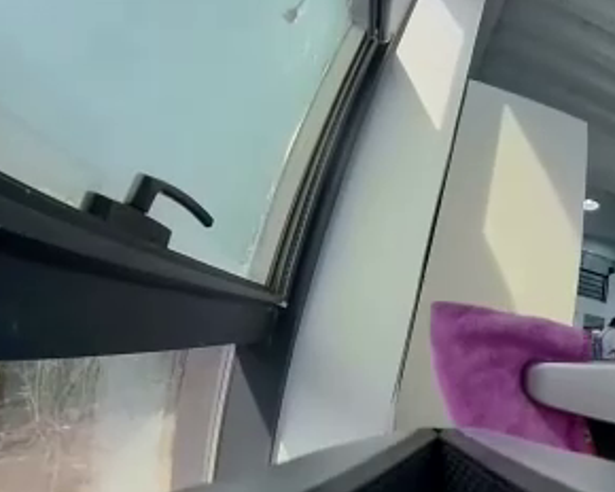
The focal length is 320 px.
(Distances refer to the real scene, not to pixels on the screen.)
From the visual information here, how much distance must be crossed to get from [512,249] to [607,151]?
8.106ft

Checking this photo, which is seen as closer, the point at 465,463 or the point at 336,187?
the point at 465,463

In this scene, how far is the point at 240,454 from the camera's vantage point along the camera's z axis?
66.0 centimetres

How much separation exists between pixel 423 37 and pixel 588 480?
1.17 meters

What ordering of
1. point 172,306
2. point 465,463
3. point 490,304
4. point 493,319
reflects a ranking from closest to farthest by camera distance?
point 465,463, point 493,319, point 172,306, point 490,304

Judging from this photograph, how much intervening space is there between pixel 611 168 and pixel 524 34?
1551mm

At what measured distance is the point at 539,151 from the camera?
725mm

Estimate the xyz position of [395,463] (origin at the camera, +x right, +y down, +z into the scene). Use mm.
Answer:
(20, 61, 76)

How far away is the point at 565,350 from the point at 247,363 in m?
0.67

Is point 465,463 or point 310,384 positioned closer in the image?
point 465,463

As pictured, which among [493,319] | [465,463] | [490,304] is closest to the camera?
[465,463]

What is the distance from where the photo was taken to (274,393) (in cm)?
68.5

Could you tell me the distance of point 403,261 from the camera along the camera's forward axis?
72.3 centimetres

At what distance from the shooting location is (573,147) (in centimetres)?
70.5

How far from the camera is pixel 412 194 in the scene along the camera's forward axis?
0.76m

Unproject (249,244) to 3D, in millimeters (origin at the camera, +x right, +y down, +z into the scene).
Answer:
(-117, -2, 678)

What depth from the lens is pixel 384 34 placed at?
32.84 inches

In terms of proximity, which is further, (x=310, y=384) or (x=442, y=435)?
(x=310, y=384)

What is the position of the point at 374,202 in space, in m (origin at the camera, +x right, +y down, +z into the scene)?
(0.159, -0.108, 0.779)

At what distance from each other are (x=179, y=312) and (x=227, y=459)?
455 millimetres

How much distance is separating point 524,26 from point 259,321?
7.038 feet

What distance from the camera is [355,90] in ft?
2.61

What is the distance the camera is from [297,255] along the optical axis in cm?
72.3
